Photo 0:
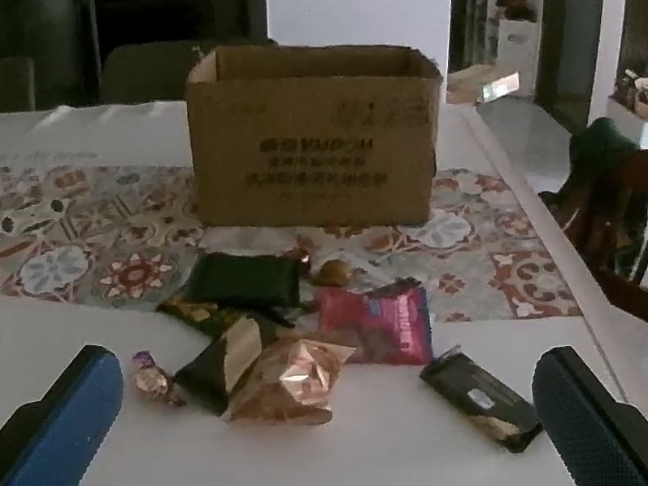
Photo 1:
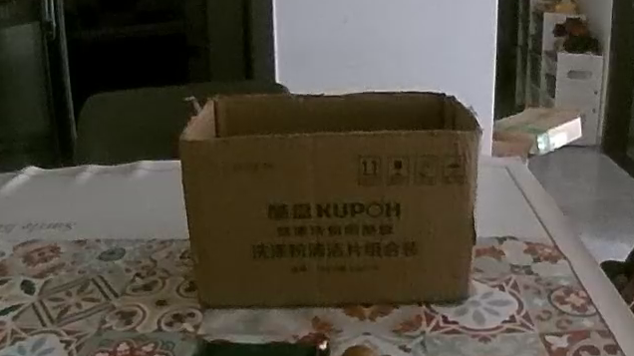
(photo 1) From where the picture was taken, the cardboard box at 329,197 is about 470 millimetres away.
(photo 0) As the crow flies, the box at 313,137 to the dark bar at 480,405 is 272 millimetres.
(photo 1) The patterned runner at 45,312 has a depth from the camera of 506 millimetres.
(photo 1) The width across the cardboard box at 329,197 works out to 228 millimetres.
